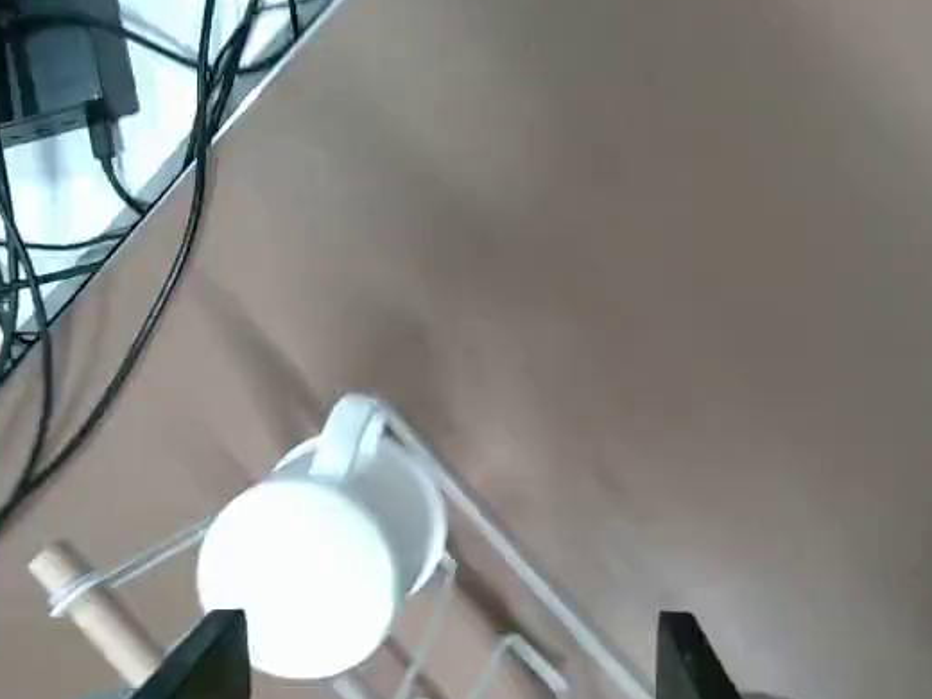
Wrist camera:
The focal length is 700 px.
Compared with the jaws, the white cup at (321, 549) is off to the left.
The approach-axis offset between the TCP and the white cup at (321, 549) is 61mm.
